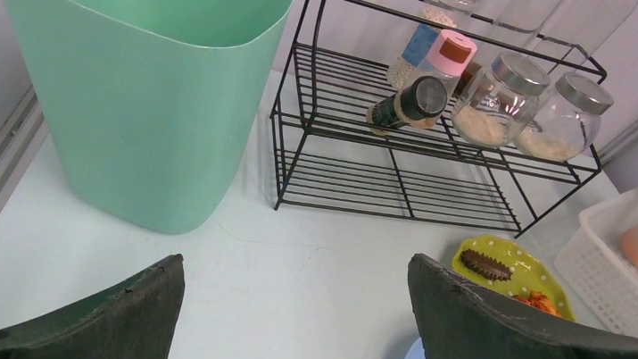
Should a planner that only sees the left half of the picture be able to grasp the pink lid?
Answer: No.
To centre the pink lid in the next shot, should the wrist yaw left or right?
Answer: Right.
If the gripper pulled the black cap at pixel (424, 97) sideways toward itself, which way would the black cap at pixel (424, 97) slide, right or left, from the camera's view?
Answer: Left.
